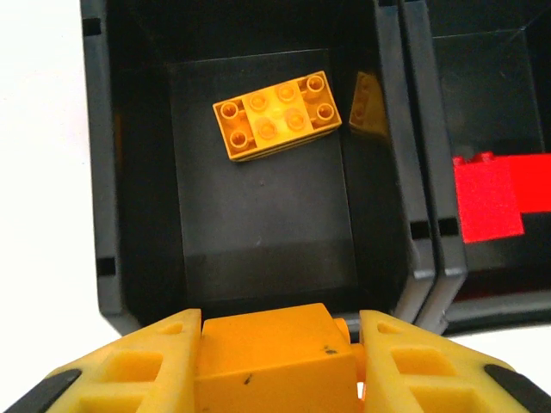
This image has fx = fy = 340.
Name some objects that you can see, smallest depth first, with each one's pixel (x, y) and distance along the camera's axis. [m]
- red toy block: [488, 207]; 0.166 m
- red toy block: [530, 174]; 0.181 m
- black plastic bin: [339, 220]; 0.196 m
- black plastic bin: [493, 58]; 0.205 m

